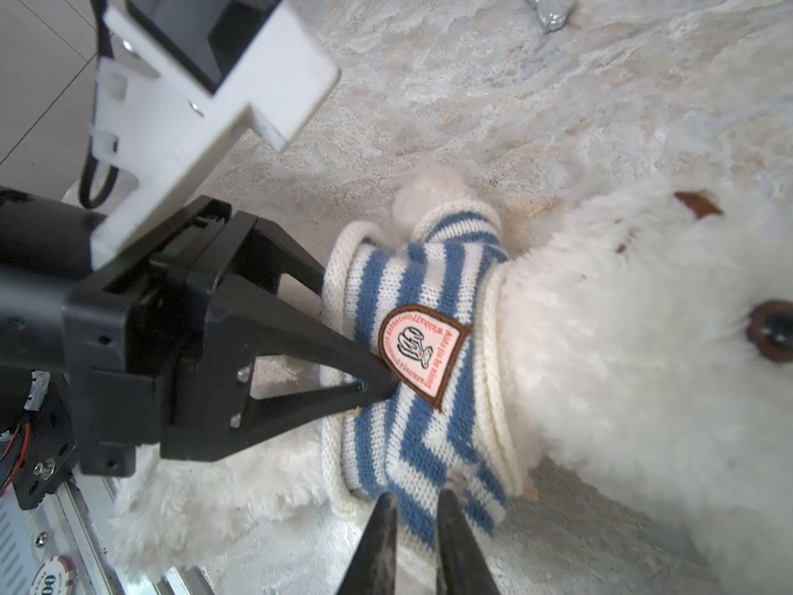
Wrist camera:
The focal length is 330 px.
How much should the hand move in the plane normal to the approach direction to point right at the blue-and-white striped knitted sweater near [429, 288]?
Right 0.4 in, then up 1.5 in.
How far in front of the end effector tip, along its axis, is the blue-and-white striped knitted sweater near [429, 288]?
2.5 in.
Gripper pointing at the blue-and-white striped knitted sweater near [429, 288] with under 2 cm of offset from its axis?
No.
